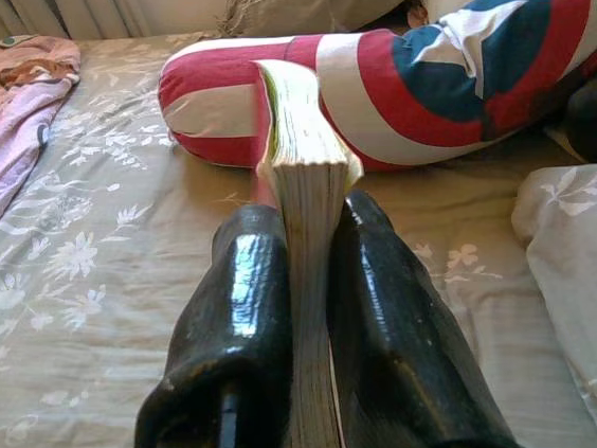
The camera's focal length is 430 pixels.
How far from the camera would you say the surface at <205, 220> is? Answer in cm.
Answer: 63.2 centimeters
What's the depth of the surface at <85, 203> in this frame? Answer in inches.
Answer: 26.9 inches
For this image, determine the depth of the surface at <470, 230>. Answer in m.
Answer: 0.567 meters
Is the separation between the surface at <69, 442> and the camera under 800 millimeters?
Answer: yes
